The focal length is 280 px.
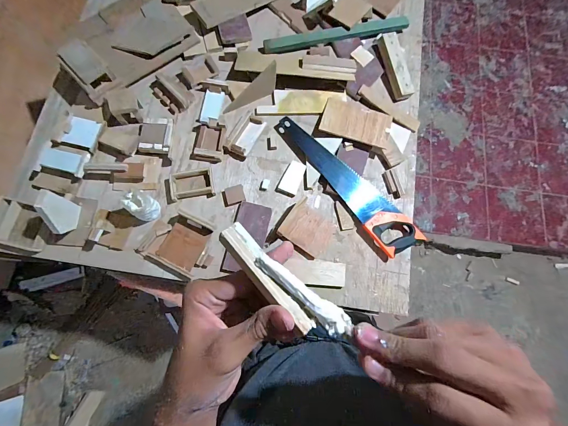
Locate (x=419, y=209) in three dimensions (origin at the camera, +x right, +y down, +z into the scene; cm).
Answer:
(70.9, -2.0, 146.4)

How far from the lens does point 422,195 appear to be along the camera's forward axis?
1487 mm

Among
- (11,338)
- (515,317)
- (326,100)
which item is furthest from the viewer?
(515,317)

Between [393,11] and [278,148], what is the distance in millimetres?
698

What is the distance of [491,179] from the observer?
151.7 cm

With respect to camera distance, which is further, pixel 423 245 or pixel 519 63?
pixel 519 63

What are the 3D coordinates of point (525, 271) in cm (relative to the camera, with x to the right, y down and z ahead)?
(127.9, 30.8, 148.5)

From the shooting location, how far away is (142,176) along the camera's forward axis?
2.587 ft

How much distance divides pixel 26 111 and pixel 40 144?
58.8 centimetres

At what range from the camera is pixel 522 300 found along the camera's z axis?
4.843ft

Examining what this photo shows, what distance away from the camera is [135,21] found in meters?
0.880

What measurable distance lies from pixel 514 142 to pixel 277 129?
1.530 metres

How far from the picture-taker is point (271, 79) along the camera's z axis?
0.824m

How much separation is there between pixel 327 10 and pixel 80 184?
943 millimetres

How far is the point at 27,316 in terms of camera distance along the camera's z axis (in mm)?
1334

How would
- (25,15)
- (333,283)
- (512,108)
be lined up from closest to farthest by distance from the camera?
1. (333,283)
2. (25,15)
3. (512,108)

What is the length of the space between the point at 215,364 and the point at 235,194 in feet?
2.061

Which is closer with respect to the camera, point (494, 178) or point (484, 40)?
point (494, 178)

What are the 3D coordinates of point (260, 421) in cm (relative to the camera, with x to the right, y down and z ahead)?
(-2.3, 20.7, 27.9)

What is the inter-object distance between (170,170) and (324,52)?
63.1 cm

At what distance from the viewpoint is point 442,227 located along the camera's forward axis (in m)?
1.427

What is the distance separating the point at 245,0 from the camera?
0.907m

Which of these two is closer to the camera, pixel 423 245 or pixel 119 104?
pixel 119 104
